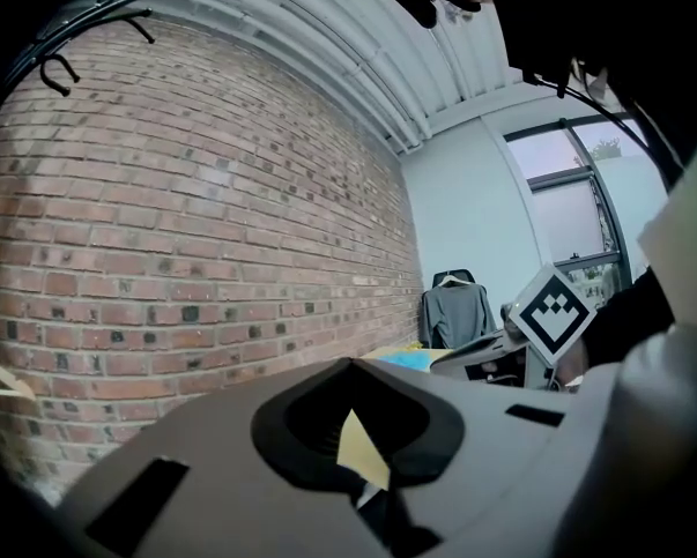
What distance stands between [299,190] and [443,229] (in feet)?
4.794

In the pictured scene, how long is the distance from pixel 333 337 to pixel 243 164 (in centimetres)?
73.2

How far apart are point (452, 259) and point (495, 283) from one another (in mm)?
449

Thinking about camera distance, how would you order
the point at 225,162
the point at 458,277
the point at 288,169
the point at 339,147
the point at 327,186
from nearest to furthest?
1. the point at 225,162
2. the point at 288,169
3. the point at 327,186
4. the point at 339,147
5. the point at 458,277

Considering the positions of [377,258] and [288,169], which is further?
[377,258]

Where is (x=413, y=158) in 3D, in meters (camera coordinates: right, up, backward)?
(0.771, 1.427, -1.750)

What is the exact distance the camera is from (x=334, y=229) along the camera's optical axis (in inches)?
30.90

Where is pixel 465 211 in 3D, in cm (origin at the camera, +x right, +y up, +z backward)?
(113.1, 64.7, -144.0)

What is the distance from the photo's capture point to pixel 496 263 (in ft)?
4.173

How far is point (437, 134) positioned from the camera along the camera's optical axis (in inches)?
61.09

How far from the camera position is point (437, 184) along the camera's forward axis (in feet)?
5.242

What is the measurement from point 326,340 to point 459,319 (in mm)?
1064

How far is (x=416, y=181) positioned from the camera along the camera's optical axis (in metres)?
1.731

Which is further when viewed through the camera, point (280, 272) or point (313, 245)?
point (313, 245)

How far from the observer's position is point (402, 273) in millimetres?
1289

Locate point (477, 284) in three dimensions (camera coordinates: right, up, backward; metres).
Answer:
(1.003, -0.048, -1.171)

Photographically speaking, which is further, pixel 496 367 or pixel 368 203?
pixel 368 203

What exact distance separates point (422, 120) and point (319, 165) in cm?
135.8

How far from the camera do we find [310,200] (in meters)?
0.697

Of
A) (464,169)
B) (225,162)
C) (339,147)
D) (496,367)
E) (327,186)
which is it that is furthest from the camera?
(464,169)

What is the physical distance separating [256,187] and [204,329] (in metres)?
0.473

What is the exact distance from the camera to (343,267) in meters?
0.796

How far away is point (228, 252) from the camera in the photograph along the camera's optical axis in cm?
43.5
